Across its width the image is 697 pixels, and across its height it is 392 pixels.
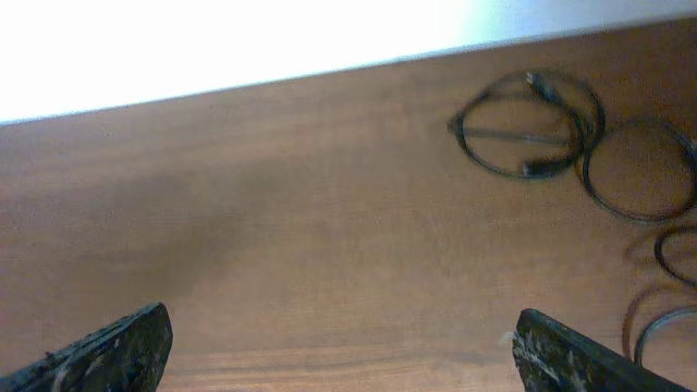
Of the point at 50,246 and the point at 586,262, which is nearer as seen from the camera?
the point at 586,262

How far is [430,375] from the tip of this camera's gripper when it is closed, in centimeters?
28.7

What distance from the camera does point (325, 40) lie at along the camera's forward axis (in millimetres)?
497

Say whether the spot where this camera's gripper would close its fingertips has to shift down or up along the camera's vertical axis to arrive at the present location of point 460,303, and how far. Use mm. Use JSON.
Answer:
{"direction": "down", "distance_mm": 76}

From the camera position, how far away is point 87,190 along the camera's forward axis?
48.5cm

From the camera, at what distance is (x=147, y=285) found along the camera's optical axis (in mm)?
408

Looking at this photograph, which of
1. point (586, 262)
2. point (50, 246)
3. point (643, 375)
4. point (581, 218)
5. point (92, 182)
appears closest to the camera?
point (643, 375)

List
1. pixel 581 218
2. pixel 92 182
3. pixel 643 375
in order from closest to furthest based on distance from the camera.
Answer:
1. pixel 643 375
2. pixel 581 218
3. pixel 92 182

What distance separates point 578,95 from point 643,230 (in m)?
0.20

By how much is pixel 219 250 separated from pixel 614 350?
41.9 centimetres

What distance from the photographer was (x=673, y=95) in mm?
454

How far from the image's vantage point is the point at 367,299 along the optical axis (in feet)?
1.23

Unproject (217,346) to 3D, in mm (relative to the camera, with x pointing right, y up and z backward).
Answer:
(-134, -158, -367)

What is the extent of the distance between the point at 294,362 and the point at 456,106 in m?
0.38

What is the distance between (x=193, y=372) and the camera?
0.36 metres

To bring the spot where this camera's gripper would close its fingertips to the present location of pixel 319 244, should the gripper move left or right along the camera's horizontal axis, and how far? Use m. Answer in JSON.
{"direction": "left", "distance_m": 0.030}

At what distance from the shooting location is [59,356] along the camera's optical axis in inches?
2.53

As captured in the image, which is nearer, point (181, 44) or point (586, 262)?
point (586, 262)

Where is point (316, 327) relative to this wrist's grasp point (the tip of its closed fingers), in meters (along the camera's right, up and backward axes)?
(-0.030, -0.102, -0.271)

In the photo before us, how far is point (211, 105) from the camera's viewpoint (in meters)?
0.54

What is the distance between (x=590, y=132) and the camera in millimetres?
441

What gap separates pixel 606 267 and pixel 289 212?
0.35 m

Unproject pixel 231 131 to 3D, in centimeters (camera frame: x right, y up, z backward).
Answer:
(-16.3, 9.2, -50.7)

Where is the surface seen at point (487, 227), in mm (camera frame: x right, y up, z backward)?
(160, -36, -397)

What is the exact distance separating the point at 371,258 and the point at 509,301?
147mm

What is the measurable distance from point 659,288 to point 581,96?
25.5cm

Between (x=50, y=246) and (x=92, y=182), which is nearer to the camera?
(x=50, y=246)
